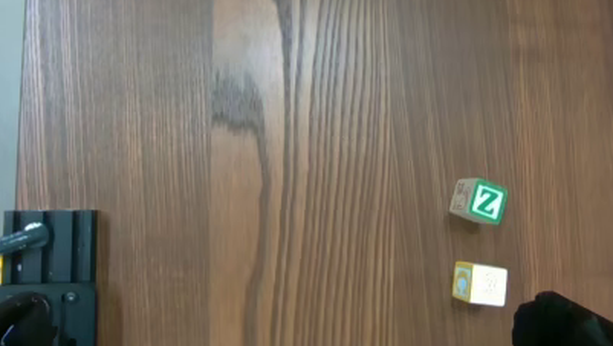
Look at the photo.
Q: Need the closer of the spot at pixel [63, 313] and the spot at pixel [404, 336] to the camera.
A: The spot at pixel [63, 313].
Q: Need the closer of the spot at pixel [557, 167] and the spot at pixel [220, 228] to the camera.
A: The spot at pixel [220, 228].
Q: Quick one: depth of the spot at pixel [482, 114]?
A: 17.5 inches.
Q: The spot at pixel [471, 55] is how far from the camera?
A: 17.6 inches.
